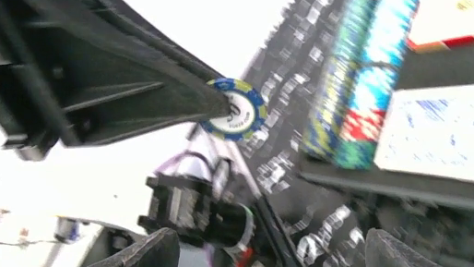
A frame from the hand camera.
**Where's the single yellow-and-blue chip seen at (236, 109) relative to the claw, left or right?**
I'd say left.

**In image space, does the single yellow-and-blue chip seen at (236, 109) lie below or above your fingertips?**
The single yellow-and-blue chip seen at (236, 109) appears above the fingertips in the photo.

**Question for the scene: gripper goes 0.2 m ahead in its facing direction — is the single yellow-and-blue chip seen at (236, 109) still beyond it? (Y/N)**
N

